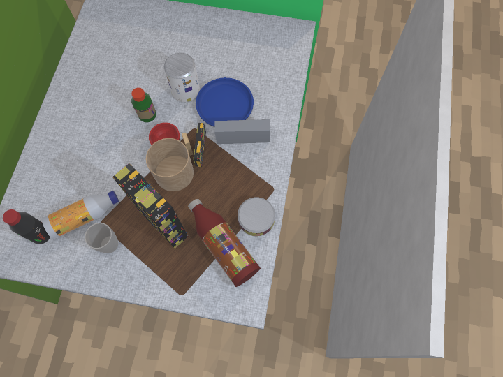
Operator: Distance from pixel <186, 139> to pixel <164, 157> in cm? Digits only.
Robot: 8.4
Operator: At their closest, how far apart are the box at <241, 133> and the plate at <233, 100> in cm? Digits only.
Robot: 0.8
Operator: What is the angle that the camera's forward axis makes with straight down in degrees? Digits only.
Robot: 21
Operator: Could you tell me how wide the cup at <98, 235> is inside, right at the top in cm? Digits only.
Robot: 5.3
